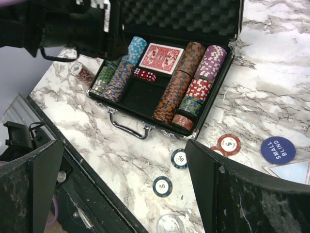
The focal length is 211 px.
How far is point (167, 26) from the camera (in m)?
0.48
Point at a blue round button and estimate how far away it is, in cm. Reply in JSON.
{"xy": [277, 150], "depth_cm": 34.2}
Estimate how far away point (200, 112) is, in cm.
40.2
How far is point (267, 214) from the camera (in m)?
0.06
